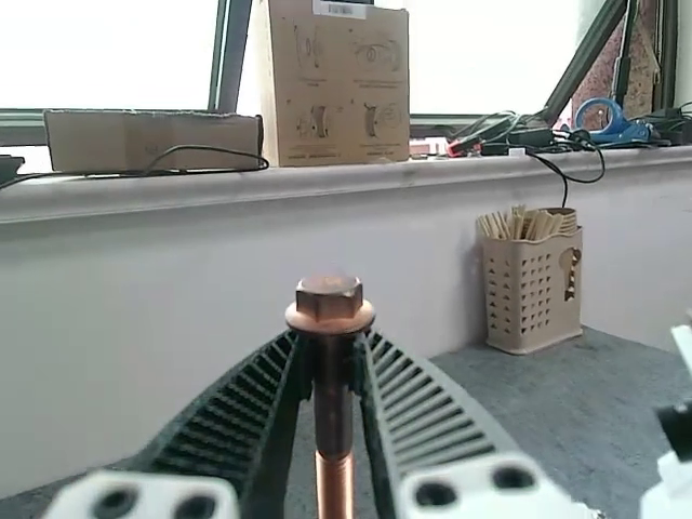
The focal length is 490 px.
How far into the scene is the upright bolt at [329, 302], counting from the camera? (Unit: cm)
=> 12.1 cm.
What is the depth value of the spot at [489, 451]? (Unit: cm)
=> 8.2 cm.
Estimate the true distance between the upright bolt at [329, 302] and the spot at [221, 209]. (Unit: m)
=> 0.406 m.
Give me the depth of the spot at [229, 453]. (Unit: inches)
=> 3.4 in.
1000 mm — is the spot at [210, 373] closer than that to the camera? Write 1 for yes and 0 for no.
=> 1
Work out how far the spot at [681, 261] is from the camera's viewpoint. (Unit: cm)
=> 105.3 cm.
